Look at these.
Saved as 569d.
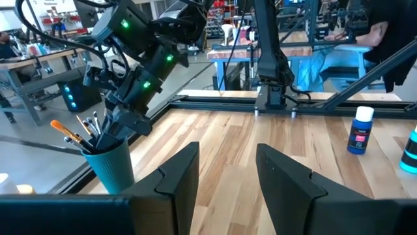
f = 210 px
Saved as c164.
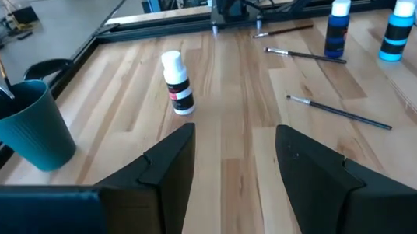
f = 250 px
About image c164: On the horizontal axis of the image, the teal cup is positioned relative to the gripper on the left.
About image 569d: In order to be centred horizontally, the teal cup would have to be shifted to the right.
